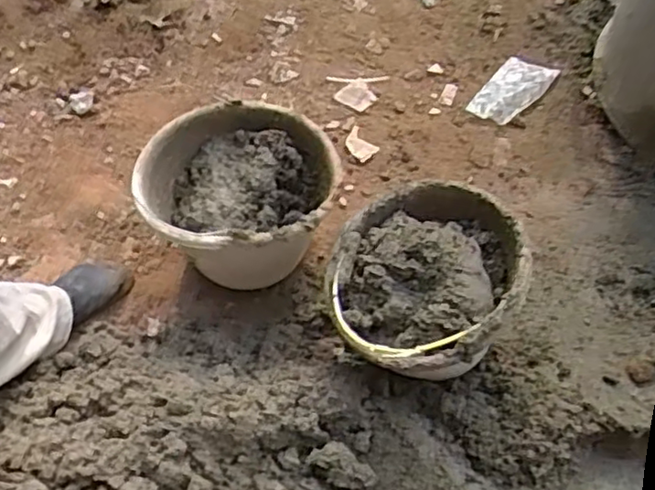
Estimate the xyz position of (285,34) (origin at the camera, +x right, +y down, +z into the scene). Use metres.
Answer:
(-0.088, -0.448, 1.450)

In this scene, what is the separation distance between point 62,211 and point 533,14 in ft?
3.363

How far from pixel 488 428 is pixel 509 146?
1.870ft

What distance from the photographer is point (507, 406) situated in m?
0.901

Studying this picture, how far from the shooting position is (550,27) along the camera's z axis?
1433 millimetres

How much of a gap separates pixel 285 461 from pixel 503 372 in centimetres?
33.7

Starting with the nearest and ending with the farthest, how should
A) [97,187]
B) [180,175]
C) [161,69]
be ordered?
[180,175] < [97,187] < [161,69]

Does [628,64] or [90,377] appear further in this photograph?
[628,64]

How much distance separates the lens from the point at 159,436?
81.8 cm

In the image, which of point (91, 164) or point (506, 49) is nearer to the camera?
point (91, 164)

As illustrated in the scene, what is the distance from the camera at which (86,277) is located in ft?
3.446

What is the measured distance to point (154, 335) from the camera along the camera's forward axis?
3.391ft

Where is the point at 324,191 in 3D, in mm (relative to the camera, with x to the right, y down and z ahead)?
(-5, -77, 979)

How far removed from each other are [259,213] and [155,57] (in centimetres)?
55.5

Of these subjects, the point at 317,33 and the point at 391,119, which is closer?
the point at 391,119

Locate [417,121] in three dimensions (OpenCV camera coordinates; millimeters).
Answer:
(173, -238, 1312)

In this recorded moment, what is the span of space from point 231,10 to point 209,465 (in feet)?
3.257

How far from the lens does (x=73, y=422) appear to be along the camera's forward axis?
0.850 metres

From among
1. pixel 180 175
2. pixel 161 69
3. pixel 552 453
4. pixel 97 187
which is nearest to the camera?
pixel 552 453

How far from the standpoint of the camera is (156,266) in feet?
3.599

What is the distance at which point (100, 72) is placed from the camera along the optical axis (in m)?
1.361

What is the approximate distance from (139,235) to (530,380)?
2.127 feet

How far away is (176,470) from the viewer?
32.09 inches
